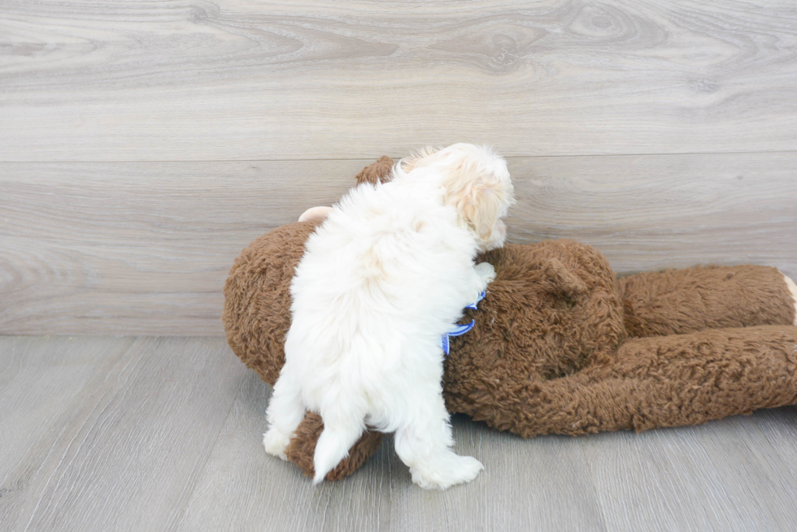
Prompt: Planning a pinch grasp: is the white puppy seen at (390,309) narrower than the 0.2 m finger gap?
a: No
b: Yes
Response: b

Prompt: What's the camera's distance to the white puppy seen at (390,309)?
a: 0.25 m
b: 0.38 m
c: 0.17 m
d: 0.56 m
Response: d

